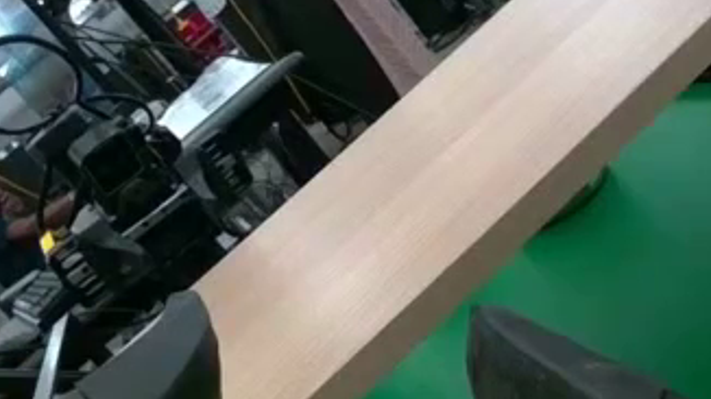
lens-to-spot at pixel (83, 138) distance ... 58 cm
the spot at pixel (611, 280) camera depth ... 40 cm
sensor-to-spot at pixel (681, 389) distance ... 31 cm
3D dist the spot at pixel (661, 304) to the spot at pixel (611, 280) ... 4 cm
